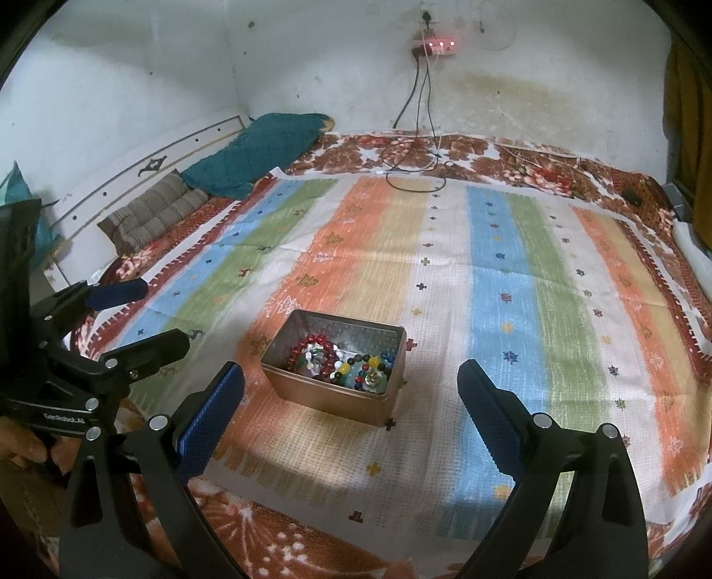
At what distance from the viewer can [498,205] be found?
608mm

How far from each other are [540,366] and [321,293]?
1.132 ft

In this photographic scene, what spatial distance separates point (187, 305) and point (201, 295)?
3.6 cm

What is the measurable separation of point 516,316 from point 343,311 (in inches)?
10.37

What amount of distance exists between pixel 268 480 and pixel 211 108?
1400 mm

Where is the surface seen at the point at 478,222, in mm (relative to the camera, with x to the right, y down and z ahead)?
(273, -152, 551)

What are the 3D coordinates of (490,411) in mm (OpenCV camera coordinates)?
(49, 43, 84)

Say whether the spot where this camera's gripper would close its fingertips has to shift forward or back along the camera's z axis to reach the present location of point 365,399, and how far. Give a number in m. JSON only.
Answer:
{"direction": "forward", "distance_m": 0.109}

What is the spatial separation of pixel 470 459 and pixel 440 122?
1110 mm

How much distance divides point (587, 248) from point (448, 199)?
0.377m

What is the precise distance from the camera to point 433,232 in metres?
0.535

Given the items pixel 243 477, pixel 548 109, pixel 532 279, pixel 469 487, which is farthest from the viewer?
pixel 548 109

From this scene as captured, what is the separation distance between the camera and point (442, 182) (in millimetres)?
722

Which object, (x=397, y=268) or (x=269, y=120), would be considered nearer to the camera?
(x=397, y=268)

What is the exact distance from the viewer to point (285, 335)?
0.320 meters

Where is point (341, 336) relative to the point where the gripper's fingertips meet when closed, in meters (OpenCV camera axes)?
(-0.018, 0.018, 0.205)

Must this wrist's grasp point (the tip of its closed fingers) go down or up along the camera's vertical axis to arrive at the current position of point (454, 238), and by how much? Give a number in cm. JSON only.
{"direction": "up", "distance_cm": 14.3}

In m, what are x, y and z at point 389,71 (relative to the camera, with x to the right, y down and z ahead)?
(0.136, -0.870, 0.817)

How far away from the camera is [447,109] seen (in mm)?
859

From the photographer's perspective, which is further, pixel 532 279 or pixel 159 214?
pixel 159 214

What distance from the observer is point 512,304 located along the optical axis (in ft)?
1.224

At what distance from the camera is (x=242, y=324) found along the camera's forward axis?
39.6cm

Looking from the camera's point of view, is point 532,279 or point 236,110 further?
point 236,110

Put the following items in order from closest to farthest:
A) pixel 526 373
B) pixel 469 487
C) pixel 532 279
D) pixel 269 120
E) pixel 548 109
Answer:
1. pixel 469 487
2. pixel 526 373
3. pixel 532 279
4. pixel 548 109
5. pixel 269 120

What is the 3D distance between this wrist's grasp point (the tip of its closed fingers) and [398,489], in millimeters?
176

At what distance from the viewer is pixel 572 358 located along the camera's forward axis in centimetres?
28.5

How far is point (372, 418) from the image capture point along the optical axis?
0.857 feet
